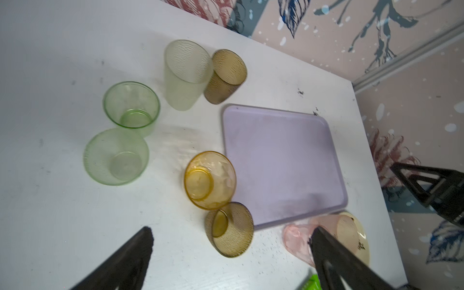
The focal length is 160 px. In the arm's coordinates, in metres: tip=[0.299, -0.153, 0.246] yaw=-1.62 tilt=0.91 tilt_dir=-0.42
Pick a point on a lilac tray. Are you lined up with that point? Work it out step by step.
Lilac tray: at (281, 153)
Spot straight below the gripper: (173, 216)
Error right in the picture ≈ 0.258 m
Error up in the picture ≈ 0.140 m
Picture right, in the arm's axes = (cos(yaw), sin(yaw)) = (cos(-1.62), sin(-1.62)) = (-0.049, -0.999)
Picture up, in the arm's axes = (-sin(yaw), cos(yaw)) = (0.999, -0.049)
Move = error right * picture right + error up * picture up = 0.258 * (-0.049, -0.999) + 0.140 * (0.999, -0.049) = (0.127, -0.265) m
Goal = tip + move = (0.299, -0.153) + (0.127, -0.265) = (0.426, -0.418) m
Distance to move = sqrt(0.127^2 + (-0.265)^2) = 0.294 m
Lined up (within 0.02 m)? 0.294 >= 0.02, so no
